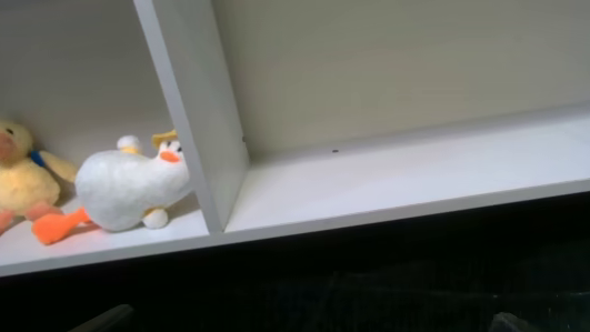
How far ahead of the fingertips, in the direction they point, is the yellow plush duck seen at (x=16, y=178)? Write numbers in words. Answer: Twenty-eight centimetres.
How far ahead of the fingertips, in the direction they point, is the white plush duck seen at (x=131, y=184)? Write numbers in words. Answer: Twenty-two centimetres.
Would the gripper have to move left or right to meet the white plush duck seen at (x=131, y=184)? Answer: Left.
is the yellow plush duck seen at (x=16, y=178) on the gripper's right side
Yes or no? Answer: No.
